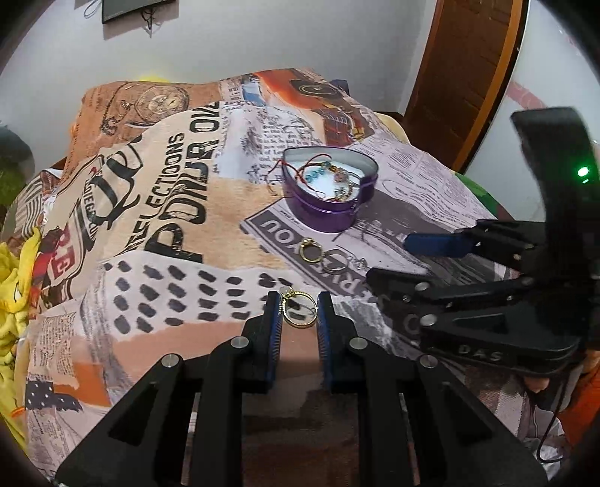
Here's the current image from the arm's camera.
<question>Looking at this photo, is the point at (185, 183) farther from the camera than the point at (276, 67)?</question>
<answer>no</answer>
<question>Looking at this photo, is the point at (410, 333) farther from the camera than the point at (317, 386)?</question>
<answer>yes</answer>
<question>Looking at this photo, is the point at (136, 244) farther from the camera than the point at (353, 427)?</question>
<answer>yes</answer>
<question>What distance is the point at (370, 96) from the camera at?</question>
<answer>160 centimeters</answer>
